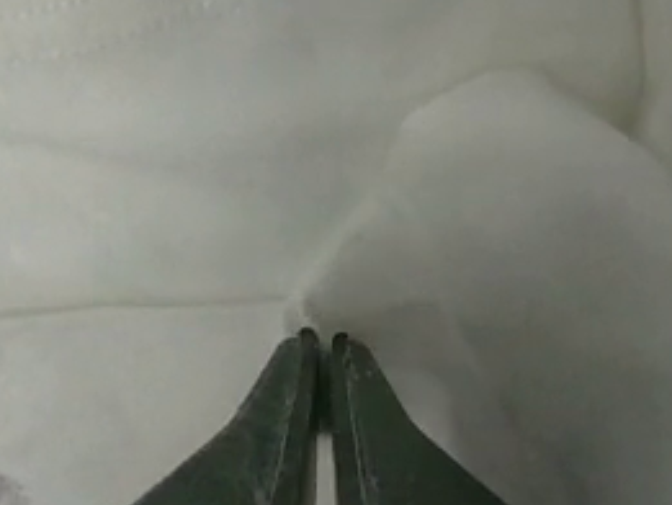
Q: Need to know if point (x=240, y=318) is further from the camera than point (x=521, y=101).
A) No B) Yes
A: B) Yes
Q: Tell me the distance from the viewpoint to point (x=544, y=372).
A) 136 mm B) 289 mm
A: A) 136 mm
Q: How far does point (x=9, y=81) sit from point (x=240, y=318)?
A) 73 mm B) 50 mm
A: B) 50 mm
